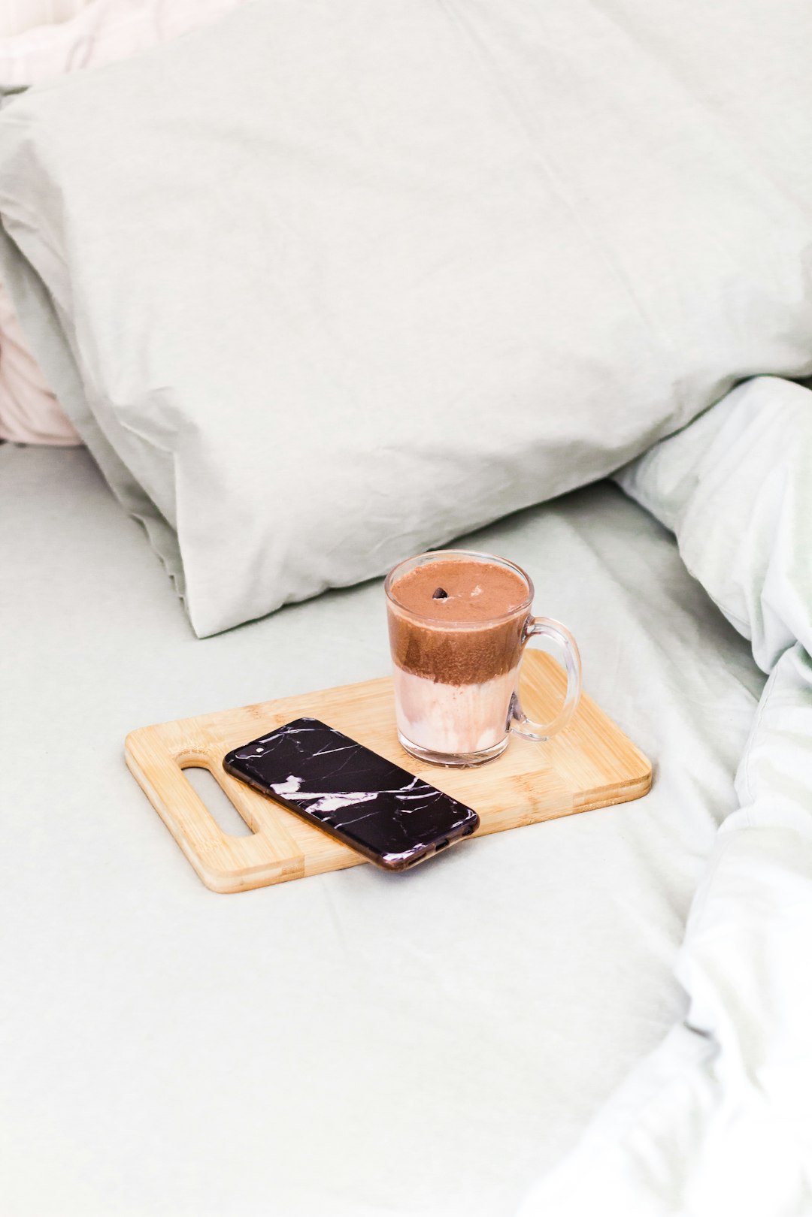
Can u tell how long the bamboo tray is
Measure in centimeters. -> ~27.6 centimetres
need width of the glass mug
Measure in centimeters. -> ~12.3 centimetres
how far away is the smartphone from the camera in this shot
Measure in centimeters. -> ~98.4 centimetres
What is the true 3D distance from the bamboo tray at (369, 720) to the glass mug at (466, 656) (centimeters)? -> ~10.3 centimetres
